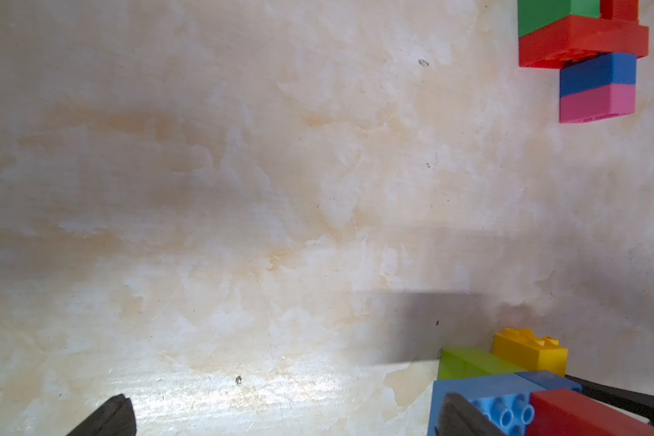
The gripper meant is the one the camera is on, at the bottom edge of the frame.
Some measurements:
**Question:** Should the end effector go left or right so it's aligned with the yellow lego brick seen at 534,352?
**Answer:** right

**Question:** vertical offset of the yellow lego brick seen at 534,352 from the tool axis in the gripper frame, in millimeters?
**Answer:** down: 76 mm

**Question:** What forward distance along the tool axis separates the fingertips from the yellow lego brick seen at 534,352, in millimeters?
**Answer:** roughly 97 mm

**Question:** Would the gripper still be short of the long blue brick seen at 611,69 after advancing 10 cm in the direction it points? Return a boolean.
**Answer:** true

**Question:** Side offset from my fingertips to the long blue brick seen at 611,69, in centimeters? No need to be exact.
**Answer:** right: 23 cm

